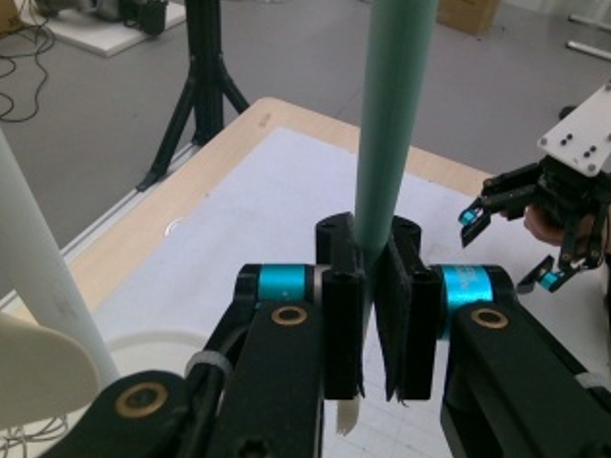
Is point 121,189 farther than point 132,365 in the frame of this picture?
Yes

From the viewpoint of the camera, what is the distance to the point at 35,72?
1886 mm

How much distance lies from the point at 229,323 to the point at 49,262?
0.369 ft

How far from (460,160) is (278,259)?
152.3 cm

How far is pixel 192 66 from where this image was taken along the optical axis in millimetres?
1412

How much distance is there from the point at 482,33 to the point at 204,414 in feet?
11.010

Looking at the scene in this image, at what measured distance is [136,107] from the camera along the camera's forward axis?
1791 millimetres

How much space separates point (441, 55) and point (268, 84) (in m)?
1.170

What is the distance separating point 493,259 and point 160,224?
41.7 centimetres

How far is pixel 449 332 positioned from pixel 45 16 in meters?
2.708

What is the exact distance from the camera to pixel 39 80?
1.844 meters

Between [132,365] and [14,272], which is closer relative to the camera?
[14,272]

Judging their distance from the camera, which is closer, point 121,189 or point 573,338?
point 573,338

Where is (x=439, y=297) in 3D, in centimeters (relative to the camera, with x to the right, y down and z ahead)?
(2.5, 1.3, 7.9)

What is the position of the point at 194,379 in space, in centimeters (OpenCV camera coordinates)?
(-1.6, 2.2, 6.2)

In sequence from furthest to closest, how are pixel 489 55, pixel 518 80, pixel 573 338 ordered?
pixel 489 55 → pixel 518 80 → pixel 573 338

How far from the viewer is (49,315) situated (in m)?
0.169

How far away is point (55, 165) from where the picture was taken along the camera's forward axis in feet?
4.906

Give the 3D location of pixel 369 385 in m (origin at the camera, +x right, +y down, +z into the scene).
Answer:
(0.061, 0.147, 0.394)

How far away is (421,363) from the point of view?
82 millimetres

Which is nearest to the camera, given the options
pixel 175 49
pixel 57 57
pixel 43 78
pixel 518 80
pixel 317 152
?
pixel 317 152

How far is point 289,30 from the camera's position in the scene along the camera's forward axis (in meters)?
2.511

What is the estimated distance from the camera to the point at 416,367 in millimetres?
82
